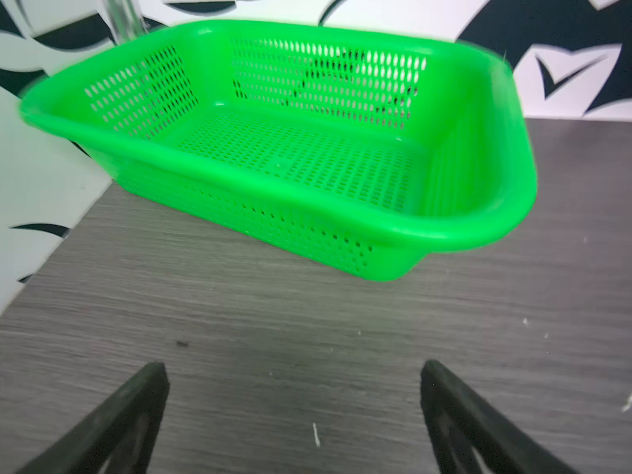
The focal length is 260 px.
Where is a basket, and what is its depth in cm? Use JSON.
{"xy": [270, 193], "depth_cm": 14.0}
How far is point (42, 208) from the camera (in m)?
0.293
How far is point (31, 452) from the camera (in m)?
0.147
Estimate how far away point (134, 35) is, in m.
0.384
